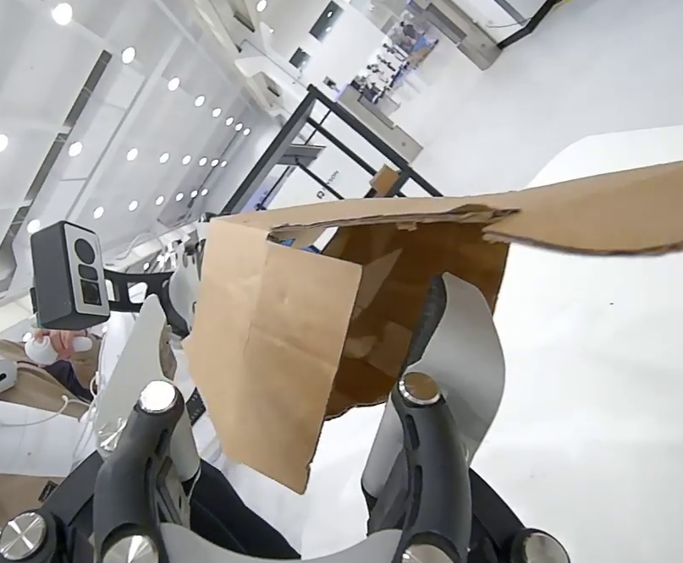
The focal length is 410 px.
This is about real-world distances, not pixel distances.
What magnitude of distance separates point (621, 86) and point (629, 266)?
2.303 metres

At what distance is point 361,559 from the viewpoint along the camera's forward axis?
6.0 centimetres

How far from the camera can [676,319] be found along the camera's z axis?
0.969 feet

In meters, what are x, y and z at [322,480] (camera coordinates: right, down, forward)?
(-0.037, 0.276, 0.541)

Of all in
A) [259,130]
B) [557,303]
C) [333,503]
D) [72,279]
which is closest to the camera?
[72,279]

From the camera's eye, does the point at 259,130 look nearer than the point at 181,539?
No

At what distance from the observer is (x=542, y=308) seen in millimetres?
419

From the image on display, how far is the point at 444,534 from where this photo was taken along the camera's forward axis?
0.211ft

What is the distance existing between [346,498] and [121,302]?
34.4 cm

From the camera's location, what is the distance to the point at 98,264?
10.34 inches

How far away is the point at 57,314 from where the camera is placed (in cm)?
23.1

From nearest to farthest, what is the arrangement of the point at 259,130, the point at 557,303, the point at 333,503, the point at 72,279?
the point at 72,279 → the point at 557,303 → the point at 333,503 → the point at 259,130

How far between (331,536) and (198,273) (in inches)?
13.52

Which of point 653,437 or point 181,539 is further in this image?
point 653,437

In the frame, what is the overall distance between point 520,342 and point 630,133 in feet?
0.909

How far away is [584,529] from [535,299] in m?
0.231

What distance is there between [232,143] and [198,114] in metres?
0.590

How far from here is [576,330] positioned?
1.193ft

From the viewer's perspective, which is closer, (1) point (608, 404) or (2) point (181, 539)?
(2) point (181, 539)

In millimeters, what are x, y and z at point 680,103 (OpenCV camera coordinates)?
(1297, -685, 1672)

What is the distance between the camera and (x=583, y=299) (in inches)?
15.03

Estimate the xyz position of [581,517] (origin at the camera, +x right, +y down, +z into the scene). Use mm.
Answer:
(146, 147, 258)

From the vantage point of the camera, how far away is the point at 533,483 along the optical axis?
30.0 cm
